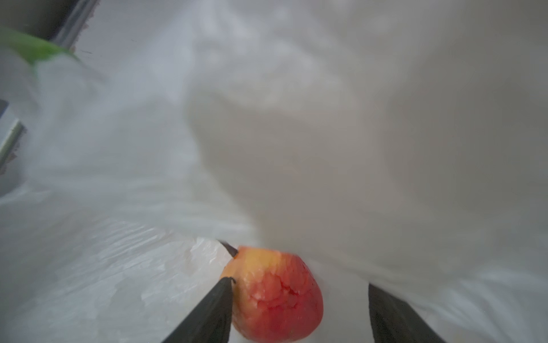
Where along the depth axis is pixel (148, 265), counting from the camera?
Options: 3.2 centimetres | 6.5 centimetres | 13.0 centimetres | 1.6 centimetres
13.0 centimetres
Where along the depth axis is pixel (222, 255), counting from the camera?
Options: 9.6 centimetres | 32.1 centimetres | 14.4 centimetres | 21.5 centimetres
14.4 centimetres
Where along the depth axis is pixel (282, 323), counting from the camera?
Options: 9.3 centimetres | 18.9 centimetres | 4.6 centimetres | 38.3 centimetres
9.3 centimetres
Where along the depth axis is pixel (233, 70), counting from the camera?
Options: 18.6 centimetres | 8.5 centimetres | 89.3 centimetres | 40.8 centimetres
18.6 centimetres
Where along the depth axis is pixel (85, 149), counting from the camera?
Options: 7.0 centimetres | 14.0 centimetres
14.0 centimetres
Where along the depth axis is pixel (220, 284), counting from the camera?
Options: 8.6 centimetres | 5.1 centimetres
8.6 centimetres
